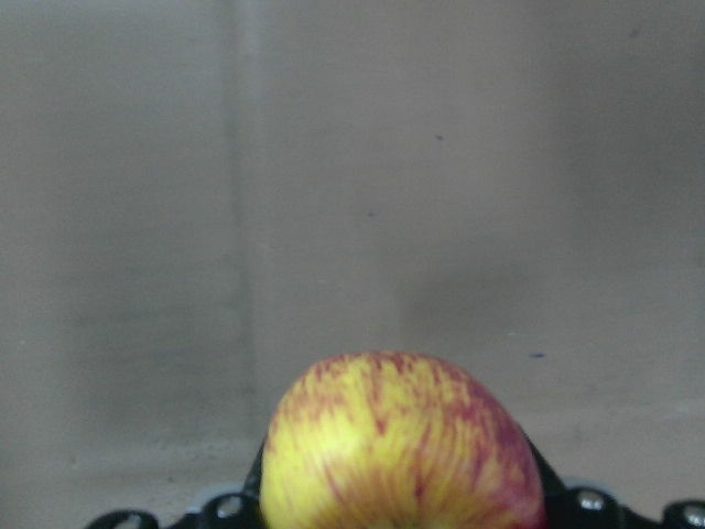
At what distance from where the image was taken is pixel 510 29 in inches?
9.42

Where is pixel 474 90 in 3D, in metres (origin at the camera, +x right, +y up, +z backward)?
(0.056, 0.082, -0.239)

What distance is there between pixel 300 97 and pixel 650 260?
18.0cm

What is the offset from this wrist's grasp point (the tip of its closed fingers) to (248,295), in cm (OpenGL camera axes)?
(-6.1, 4.4, -7.8)

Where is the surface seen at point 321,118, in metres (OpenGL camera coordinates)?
(-0.015, 0.069, -0.240)

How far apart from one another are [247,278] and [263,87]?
9.0cm

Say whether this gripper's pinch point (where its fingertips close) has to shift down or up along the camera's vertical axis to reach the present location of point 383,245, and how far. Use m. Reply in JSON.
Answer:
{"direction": "up", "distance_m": 0.068}

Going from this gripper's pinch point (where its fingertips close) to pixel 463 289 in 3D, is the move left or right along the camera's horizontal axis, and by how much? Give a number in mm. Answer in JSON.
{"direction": "right", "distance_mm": 39}

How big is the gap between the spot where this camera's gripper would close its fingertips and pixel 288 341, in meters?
0.092

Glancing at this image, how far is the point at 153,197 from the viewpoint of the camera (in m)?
0.240

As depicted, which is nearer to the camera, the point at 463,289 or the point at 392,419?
the point at 392,419

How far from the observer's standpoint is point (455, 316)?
0.238 meters

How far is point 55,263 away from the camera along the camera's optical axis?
24.0 centimetres

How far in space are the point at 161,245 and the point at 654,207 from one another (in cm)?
23.1

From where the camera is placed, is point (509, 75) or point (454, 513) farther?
point (509, 75)

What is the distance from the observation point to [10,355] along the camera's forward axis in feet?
0.786

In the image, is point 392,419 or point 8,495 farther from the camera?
point 8,495

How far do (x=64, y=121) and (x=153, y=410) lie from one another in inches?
5.61

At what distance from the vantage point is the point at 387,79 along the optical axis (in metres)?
0.240

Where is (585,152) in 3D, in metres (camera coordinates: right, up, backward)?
(0.108, 0.053, -0.238)

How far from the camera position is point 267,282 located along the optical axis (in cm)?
23.9

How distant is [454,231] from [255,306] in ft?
0.325

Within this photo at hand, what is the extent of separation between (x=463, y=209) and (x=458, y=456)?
152 millimetres

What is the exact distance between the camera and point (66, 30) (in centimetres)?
24.2

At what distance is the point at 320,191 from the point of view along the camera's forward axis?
9.42 inches
